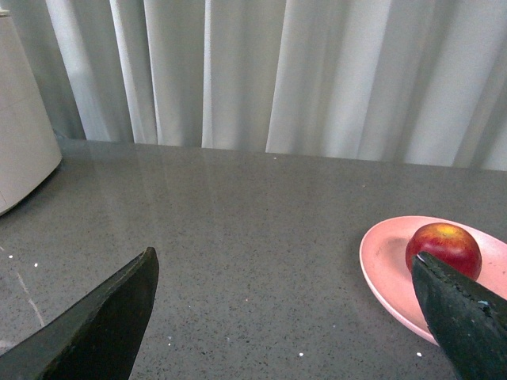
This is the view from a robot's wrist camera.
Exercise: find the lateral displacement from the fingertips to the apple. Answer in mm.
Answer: About 216 mm to the right.
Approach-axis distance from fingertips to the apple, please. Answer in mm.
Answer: Something like 213 mm.
